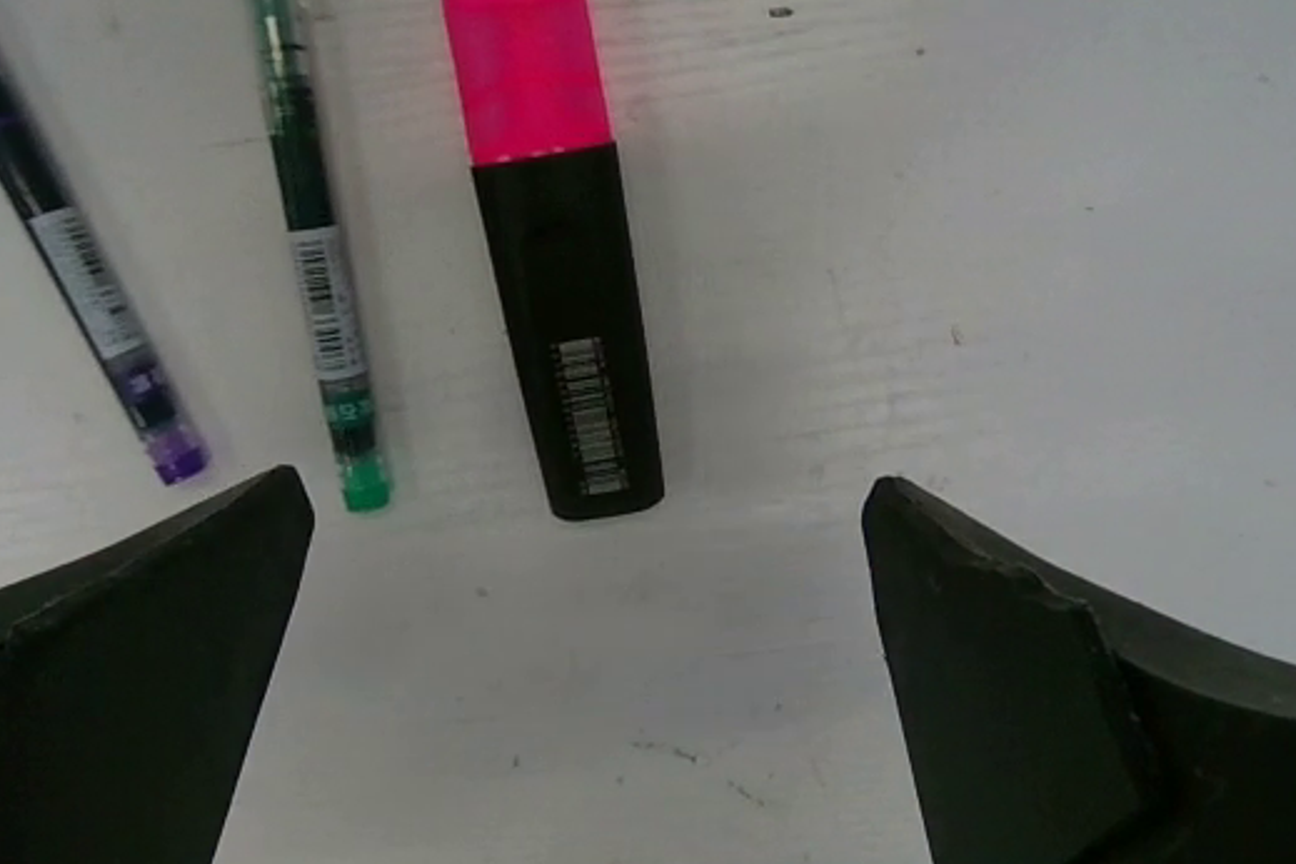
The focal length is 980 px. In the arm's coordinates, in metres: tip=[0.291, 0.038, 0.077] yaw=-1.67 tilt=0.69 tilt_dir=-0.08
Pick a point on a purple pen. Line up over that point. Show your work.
Purple pen: pixel (38, 203)
Spot straight below the gripper: (596, 431)
Offset right in the image: about -0.108 m
Offset up in the image: about 0.044 m
Image right, in the arm's axes = (cos(yaw), sin(yaw)) = (cos(-1.67), sin(-1.67)) = (-0.099, -0.995)
Image up, in the arm's axes = (-sin(yaw), cos(yaw)) = (0.995, -0.099)
Move = offset right * image right + offset up * image up = -0.108 * (-0.099, -0.995) + 0.044 * (0.995, -0.099) = (0.054, 0.103) m
New position = tip + move = (0.291, 0.038) + (0.054, 0.103) = (0.345, 0.141) m
Length of the move = sqrt(0.054^2 + 0.103^2) = 0.116 m
Lined up already (within 0.02 m)? 0.116 >= 0.02, so no
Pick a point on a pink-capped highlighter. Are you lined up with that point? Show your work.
Pink-capped highlighter: pixel (555, 238)
Spot straight below the gripper: (596, 431)
Offset right in the image: about -0.008 m
Offset up in the image: about 0.037 m
Image right, in the arm's axes = (cos(yaw), sin(yaw)) = (cos(-1.67), sin(-1.67)) = (-0.099, -0.995)
Image up, in the arm's axes = (-sin(yaw), cos(yaw)) = (0.995, -0.099)
Move = offset right * image right + offset up * image up = -0.008 * (-0.099, -0.995) + 0.037 * (0.995, -0.099) = (0.038, 0.004) m
New position = tip + move = (0.291, 0.038) + (0.038, 0.004) = (0.329, 0.042) m
Length of the move = sqrt(0.038^2 + 0.004^2) = 0.038 m
Lined up (within 0.02 m)? 0.038 >= 0.02, so no
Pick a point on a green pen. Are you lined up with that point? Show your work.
Green pen: pixel (305, 255)
Spot straight below the gripper: (596, 431)
Offset right in the image: about -0.057 m
Offset up in the image: about 0.034 m
Image right, in the arm's axes = (cos(yaw), sin(yaw)) = (cos(-1.67), sin(-1.67)) = (-0.099, -0.995)
Image up, in the arm's axes = (-sin(yaw), cos(yaw)) = (0.995, -0.099)
Move = offset right * image right + offset up * image up = -0.057 * (-0.099, -0.995) + 0.034 * (0.995, -0.099) = (0.039, 0.053) m
New position = tip + move = (0.291, 0.038) + (0.039, 0.053) = (0.330, 0.091) m
Length of the move = sqrt(0.039^2 + 0.053^2) = 0.066 m
Lined up (within 0.02 m)? 0.066 >= 0.02, so no
